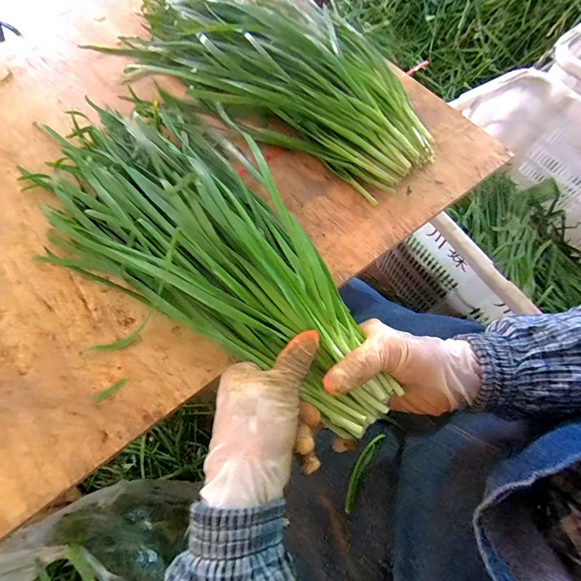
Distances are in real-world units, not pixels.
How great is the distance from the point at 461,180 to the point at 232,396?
0.365 m

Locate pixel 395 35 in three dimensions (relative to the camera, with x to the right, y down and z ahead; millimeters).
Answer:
(378, -920, 1136)

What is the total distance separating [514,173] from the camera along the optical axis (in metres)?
0.837

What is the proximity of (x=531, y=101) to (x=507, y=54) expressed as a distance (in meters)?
0.507

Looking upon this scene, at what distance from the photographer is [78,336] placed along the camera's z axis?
29.8 cm

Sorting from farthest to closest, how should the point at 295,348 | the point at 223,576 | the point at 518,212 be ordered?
the point at 518,212 → the point at 295,348 → the point at 223,576

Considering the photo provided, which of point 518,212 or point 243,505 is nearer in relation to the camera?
point 243,505

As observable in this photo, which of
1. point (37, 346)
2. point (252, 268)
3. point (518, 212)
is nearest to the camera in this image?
point (252, 268)

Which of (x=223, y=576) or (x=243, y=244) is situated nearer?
(x=223, y=576)

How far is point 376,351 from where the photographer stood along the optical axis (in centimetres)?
22.5

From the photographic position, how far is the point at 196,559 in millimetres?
155

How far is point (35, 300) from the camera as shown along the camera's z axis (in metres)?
0.310

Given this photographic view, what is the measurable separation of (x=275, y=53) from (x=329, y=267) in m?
0.279

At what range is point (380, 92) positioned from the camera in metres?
0.359

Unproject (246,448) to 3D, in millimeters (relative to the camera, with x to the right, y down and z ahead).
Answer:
(-25, 89, 177)

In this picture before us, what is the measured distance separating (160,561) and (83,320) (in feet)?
0.923

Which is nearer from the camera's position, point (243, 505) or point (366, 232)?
point (243, 505)

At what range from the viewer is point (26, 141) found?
0.390m

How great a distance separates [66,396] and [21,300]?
0.370ft

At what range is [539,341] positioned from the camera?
241mm

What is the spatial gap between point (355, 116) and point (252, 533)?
0.384 metres

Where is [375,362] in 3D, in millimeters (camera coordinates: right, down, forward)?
(60, 51, 221)

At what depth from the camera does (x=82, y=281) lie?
0.318m
